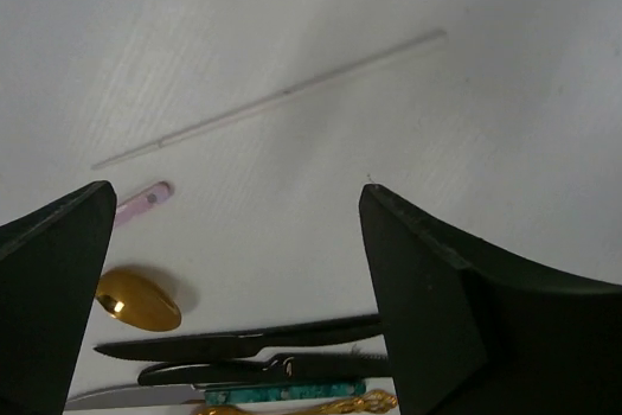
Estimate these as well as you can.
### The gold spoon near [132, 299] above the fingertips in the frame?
No.

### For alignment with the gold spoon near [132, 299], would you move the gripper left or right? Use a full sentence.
To line up with the gold spoon near [132, 299], the gripper must shift left.

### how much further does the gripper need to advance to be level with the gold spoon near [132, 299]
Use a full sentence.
Along where the gripper points, the separation between its tips and the gold spoon near [132, 299] is 3 cm.

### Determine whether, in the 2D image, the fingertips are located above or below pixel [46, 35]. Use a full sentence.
In the 2D image, the fingertips are below pixel [46, 35].

